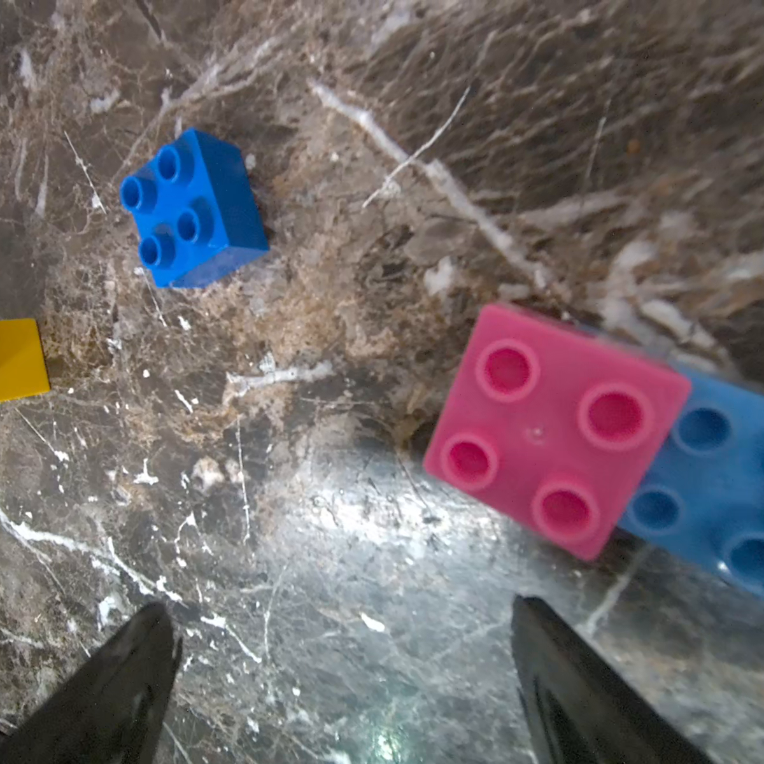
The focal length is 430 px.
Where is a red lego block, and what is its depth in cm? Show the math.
Location: (563, 409)
Endpoints: (500, 511), (593, 337)
Size in pixels = √((593 - 500)² + (511 - 337)²) = 197 px
Physical size ≈ 3.2 cm
Depth = focal length × physical size / size in pixels = 430 × 3.2 / 197 = 7.0 cm
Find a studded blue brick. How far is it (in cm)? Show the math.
Location: (189, 200)
Endpoints: (137, 227), (250, 190)
Size in pixels = √((250 - 137)² + (227 - 190)²) = 119 px
Physical size ≈ 3.6 cm
Depth = focal length × physical size / size in pixels = 430 × 3.6 / 119 = 13.0 cm
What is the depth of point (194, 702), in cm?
19.3
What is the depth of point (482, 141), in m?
0.102
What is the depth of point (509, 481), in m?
0.075
